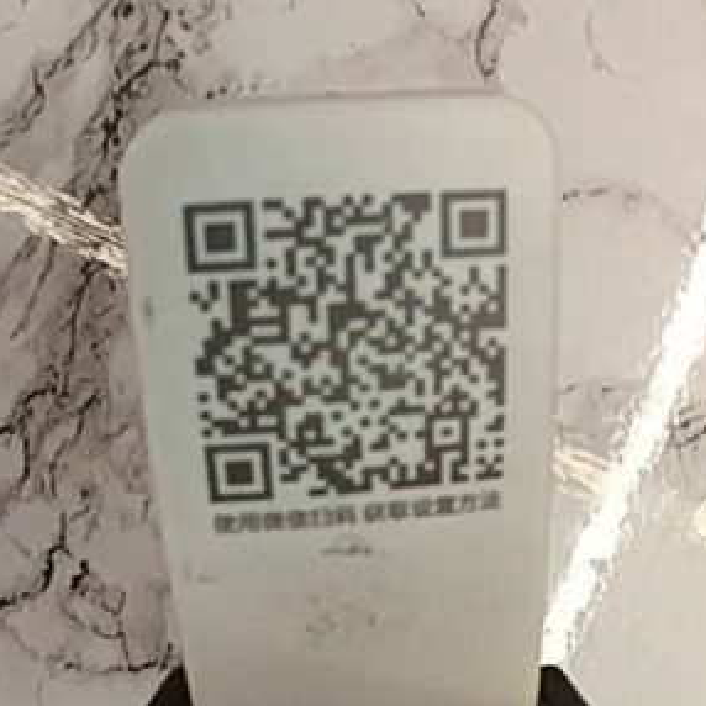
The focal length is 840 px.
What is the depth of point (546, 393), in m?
0.070
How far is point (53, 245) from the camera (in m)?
0.162
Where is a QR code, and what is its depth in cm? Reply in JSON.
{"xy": [354, 332], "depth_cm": 6.6}
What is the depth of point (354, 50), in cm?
17.0
